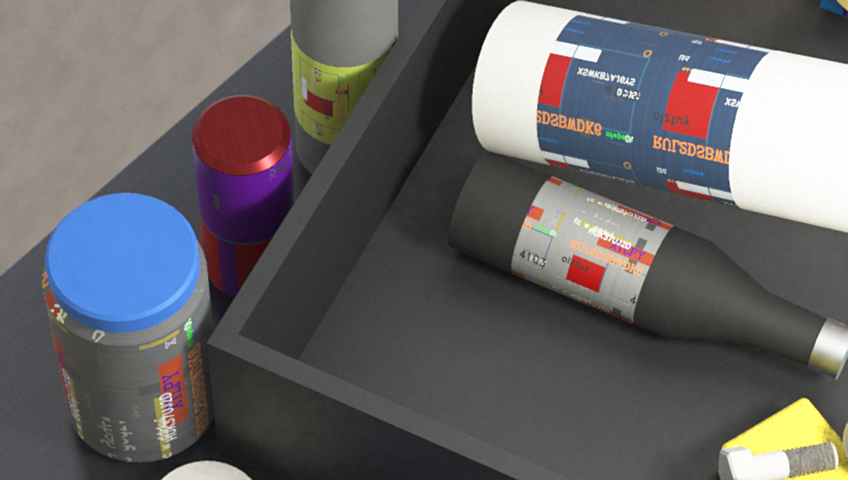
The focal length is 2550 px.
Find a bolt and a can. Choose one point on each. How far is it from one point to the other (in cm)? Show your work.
Bolt: at (776, 462), depth ≈ 135.3 cm
Can: at (241, 184), depth ≈ 136.3 cm
Gap in the image plane ≈ 32.0 cm
Depth gap = 136.3 - 135.3 = 1.0 cm
Straight-line distance = sqrt(gap in the image plane^2 + depth gap^2) = sqrt(32.0^2 + 1.0^2) = 32.0 cm
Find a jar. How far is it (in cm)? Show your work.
Location: (131, 326)
Edges: (54, 343), (210, 311)
Apparent size = sqrt((210 - 54)^2 + (343 - 311)^2) = 159 px
Actual size ≈ 8.2 cm
Distance = focal length * actual size / apparent size = 2550 * 8.2 / 159 = 131.5 cm
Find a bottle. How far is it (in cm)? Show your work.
Location: (630, 265)
Edges: (634, 323), (674, 226)
Apparent size = sqrt((674 - 634)^2 + (323 - 226)^2) = 105 px
Actual size ≈ 5.9 cm
Distance = focal length * actual size / apparent size = 2550 * 5.9 / 105 = 143.3 cm
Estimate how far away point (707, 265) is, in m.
1.412
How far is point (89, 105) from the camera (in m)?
2.012
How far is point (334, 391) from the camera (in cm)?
129.6
